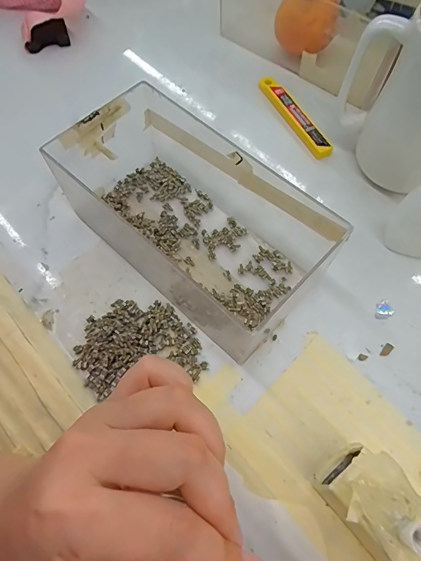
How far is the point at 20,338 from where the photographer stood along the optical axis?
0.258 m

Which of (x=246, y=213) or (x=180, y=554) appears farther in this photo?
(x=246, y=213)

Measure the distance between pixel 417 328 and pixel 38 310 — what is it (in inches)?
10.33

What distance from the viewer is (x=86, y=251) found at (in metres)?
0.295

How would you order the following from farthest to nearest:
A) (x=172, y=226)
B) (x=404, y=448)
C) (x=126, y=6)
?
(x=126, y=6) → (x=172, y=226) → (x=404, y=448)

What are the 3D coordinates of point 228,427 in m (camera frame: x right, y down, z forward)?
(0.011, 0.090, 0.241)

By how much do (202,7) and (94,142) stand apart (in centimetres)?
34.5

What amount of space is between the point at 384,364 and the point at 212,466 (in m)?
0.162

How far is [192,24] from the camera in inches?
19.56

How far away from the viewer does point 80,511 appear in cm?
12.8

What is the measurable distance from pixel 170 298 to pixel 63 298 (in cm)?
7.6

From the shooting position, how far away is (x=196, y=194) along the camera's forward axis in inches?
12.28

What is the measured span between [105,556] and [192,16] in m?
0.559

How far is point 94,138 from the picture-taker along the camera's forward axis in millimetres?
270

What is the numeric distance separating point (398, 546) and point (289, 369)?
10.5cm

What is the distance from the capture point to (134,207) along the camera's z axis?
1.011 feet

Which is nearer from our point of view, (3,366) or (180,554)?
(180,554)

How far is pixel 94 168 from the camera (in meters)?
0.348

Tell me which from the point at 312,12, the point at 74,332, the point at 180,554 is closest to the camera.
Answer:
the point at 180,554

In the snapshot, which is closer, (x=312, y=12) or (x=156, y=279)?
(x=156, y=279)

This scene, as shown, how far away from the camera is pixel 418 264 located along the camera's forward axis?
0.949 feet

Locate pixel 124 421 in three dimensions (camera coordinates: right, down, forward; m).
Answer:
(-0.034, 0.055, 0.154)

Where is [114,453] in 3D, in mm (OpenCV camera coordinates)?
(-34, 62, 140)
